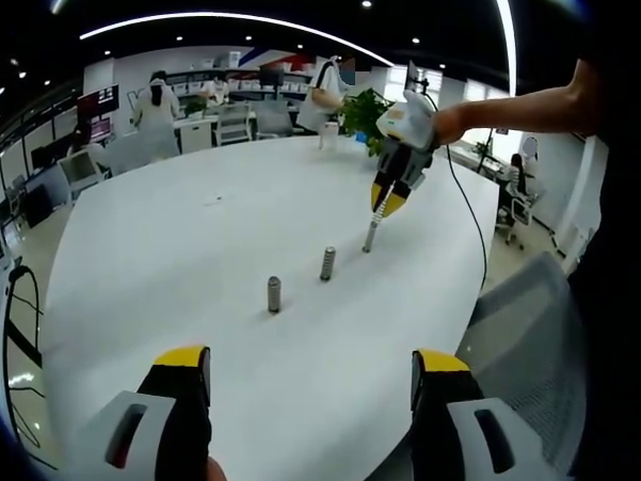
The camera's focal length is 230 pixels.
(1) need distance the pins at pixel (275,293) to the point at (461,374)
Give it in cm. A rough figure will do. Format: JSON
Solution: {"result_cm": 22}
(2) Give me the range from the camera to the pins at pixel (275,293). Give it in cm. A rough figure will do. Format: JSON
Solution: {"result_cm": 26}
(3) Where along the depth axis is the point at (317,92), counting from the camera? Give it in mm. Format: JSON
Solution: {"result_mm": 1357}
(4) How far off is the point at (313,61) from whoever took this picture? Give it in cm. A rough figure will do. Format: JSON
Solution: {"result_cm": 499}
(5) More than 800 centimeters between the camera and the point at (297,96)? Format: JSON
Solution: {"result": false}
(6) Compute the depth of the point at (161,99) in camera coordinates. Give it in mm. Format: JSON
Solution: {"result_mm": 1540}
